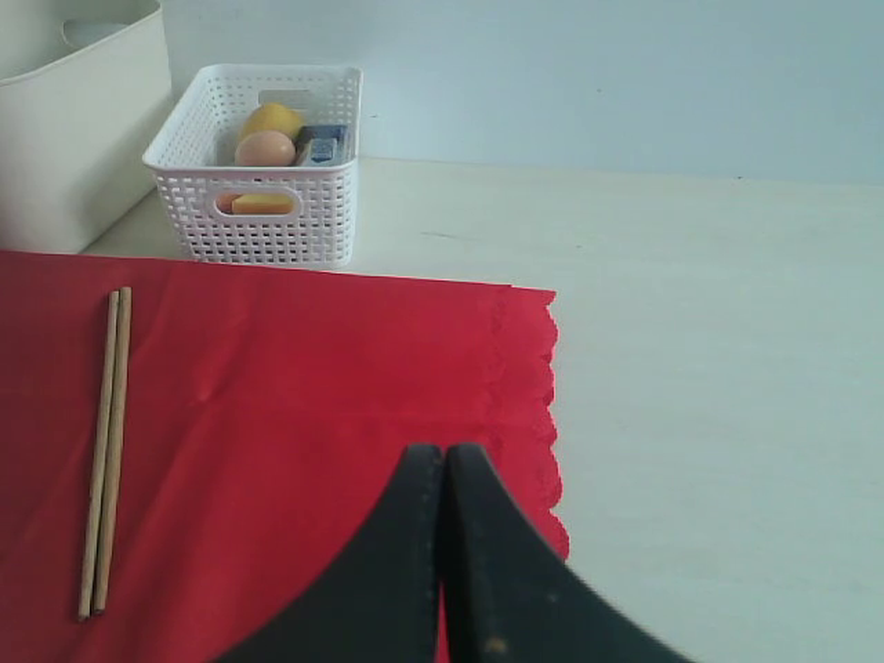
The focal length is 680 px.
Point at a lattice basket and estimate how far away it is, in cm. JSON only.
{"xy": [213, 93], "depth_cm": 63.3}
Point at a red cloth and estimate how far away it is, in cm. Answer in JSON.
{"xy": [283, 386], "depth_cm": 41.7}
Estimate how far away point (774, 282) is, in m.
0.53
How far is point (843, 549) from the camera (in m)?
0.34
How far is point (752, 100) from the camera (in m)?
0.62
